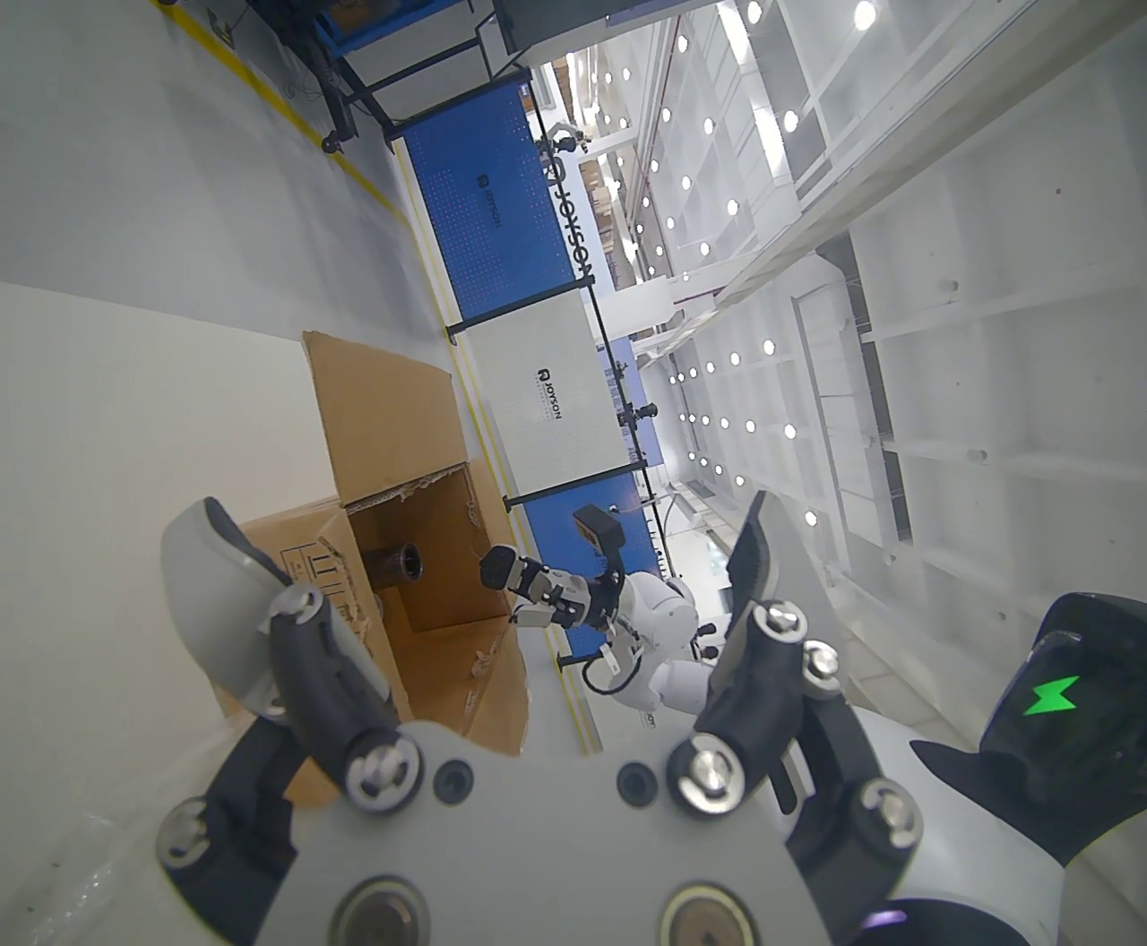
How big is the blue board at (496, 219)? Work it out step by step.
True span ≈ 148.4 cm
Edge pixels: (459, 105), (522, 299)
Apparent span = √((522 - 459)² + (299 - 105)²) = 204 px
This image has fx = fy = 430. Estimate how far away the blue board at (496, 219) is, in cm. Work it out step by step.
Distance from the camera = focal length · true span / apparent span = 430 · 148.4 / 204 = 312.8 cm
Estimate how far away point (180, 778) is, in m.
0.280
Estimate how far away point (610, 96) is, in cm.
569.6
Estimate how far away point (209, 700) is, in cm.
31.9
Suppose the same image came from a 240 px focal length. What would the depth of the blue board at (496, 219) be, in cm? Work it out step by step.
Distance from the camera = focal length · true span / apparent span = 240 · 148.4 / 204 = 174.6 cm
